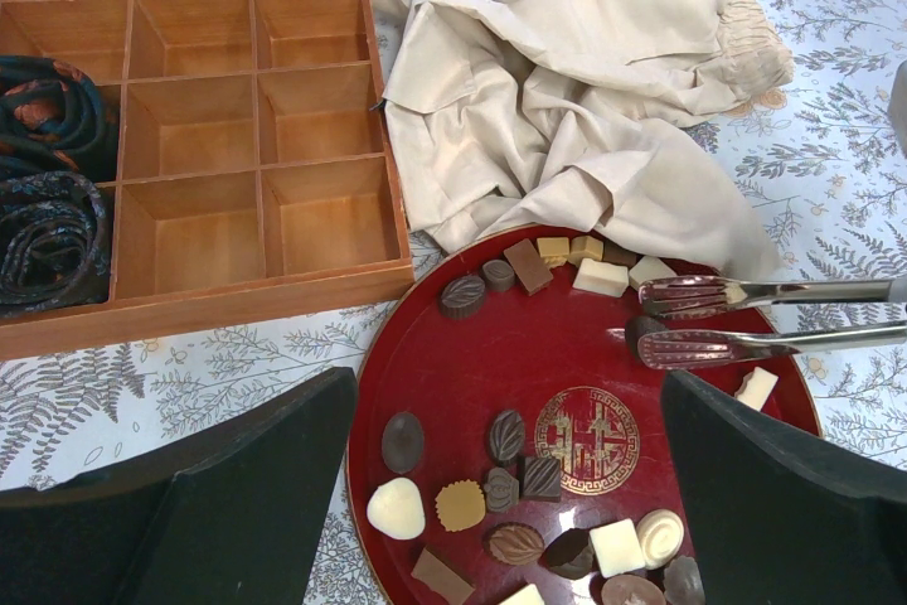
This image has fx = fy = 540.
Stitching this image onto the right end of a panorama, would the cloth near x=44, y=211 sit nearer the stitch line than the far edge? yes
Suppose a camera move to centre the cloth near x=44, y=211 is too large. Which side of centre will the cloth near x=44, y=211 end up on, right or left? right
